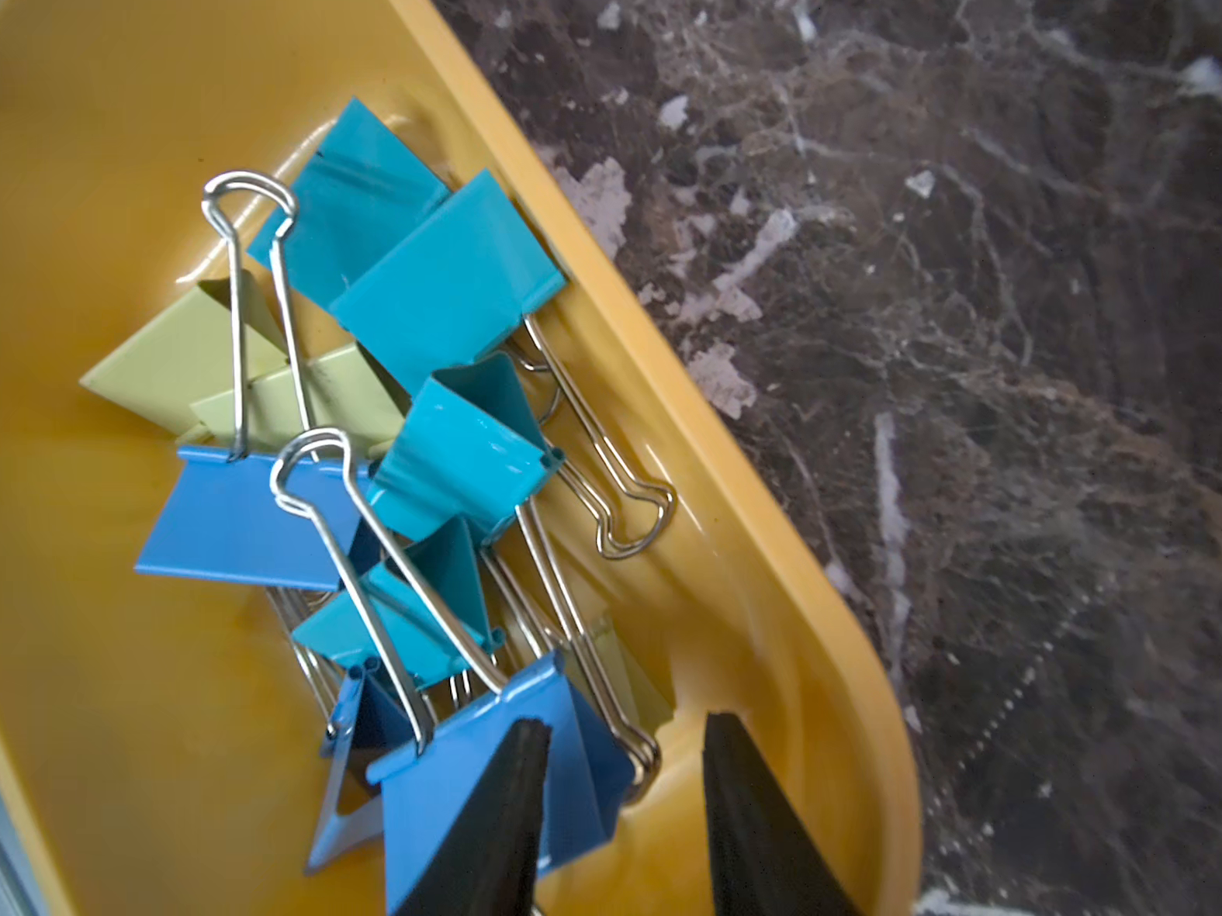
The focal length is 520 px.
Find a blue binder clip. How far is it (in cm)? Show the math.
Position in the image: (367, 190)
Opposite edges: (292, 257), (404, 144)
Apparent size = √((404 − 292)² + (257 − 144)²) = 159 px
Real size ≈ 4.3 cm
Depth = focal length × real size ÷ apparent size = 520 × 4.3 ÷ 159 = 14.1 cm
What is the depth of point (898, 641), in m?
0.133
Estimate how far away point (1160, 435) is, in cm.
12.2
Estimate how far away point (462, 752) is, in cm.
11.0
